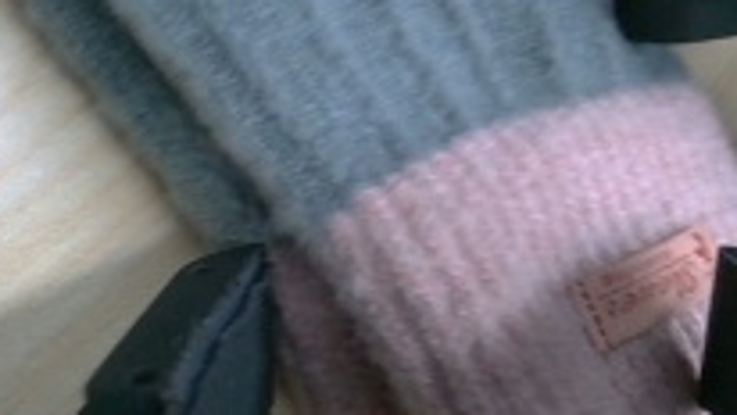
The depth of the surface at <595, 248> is 11.2 cm.
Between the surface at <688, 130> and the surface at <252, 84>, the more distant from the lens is the surface at <688, 130>.
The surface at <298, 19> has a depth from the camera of 10.9 cm.
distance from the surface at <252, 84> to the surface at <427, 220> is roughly 2.9 cm
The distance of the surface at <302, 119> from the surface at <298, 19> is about 1.5 cm.
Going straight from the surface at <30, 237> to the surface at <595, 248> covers 7.7 cm.
